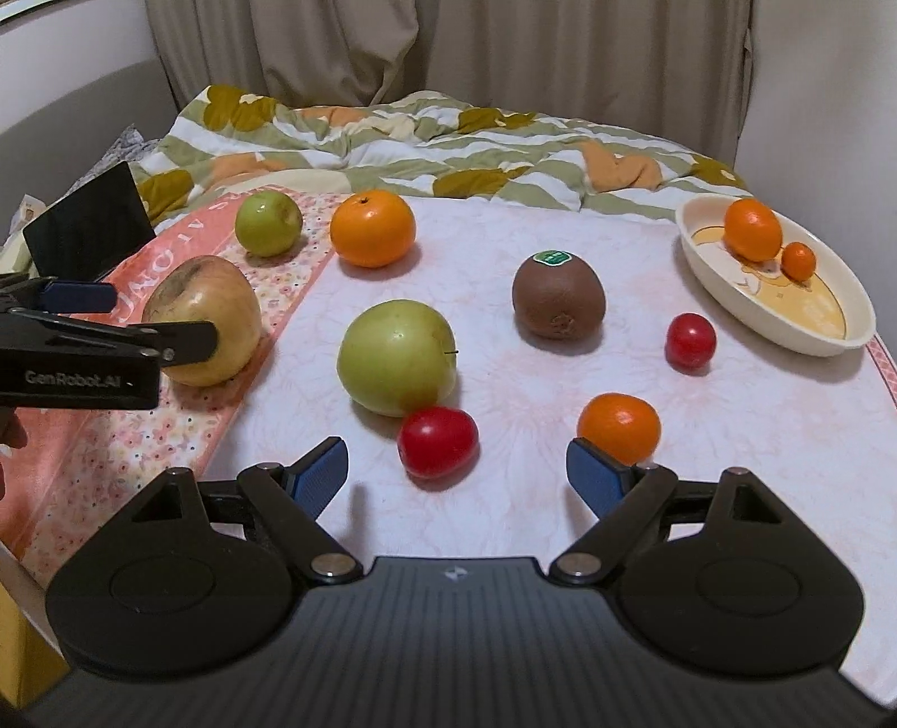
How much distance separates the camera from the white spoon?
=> not in the image
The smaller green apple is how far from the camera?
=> 276 mm
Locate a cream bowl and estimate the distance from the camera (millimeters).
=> (785,335), 207 mm
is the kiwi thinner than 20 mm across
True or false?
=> false
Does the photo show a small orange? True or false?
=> true
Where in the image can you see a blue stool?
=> not in view
